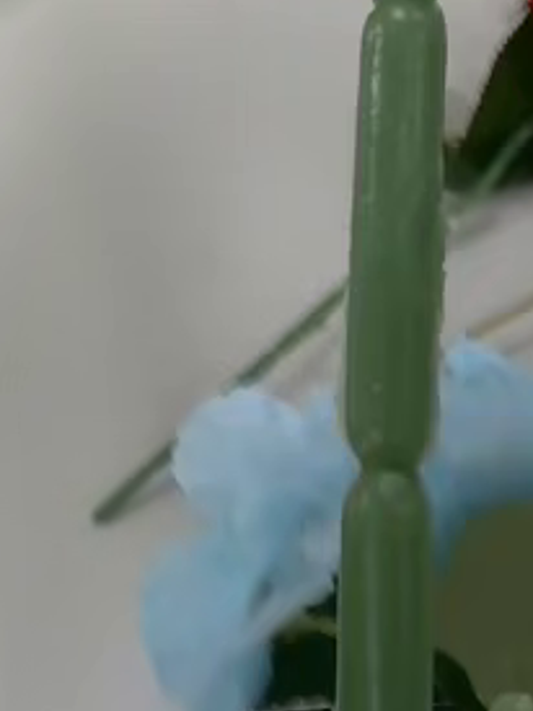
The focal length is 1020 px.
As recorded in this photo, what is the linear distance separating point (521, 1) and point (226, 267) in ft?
0.547

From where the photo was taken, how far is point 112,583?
1.234 feet

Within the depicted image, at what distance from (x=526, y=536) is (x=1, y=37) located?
1.629 ft

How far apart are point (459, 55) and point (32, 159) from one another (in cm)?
22.4

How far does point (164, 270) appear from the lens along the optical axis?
43.4 cm

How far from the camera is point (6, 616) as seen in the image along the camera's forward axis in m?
0.392

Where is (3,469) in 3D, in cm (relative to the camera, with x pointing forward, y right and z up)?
(42.6, -10.6, -4.5)

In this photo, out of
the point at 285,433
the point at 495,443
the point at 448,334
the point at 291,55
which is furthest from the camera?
the point at 291,55

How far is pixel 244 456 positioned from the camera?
0.799 ft

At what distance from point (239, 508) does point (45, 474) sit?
0.195m

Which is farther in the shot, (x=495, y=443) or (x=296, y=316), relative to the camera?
(x=296, y=316)

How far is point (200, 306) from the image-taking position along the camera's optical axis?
41.5cm

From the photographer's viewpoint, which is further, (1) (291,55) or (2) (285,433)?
(1) (291,55)

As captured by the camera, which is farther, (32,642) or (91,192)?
(91,192)

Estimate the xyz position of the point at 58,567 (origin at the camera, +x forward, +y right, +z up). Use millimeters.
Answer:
(391, -76, -77)

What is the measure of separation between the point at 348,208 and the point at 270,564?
209mm

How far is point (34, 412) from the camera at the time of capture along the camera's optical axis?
0.432 meters

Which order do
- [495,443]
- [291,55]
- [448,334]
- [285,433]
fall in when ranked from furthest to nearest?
[291,55]
[448,334]
[285,433]
[495,443]

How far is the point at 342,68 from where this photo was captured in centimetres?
44.0

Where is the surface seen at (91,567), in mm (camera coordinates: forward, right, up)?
(383, -62, -76)

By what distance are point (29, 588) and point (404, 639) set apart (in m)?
0.329

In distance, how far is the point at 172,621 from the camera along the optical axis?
0.215m

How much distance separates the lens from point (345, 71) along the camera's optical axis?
439mm
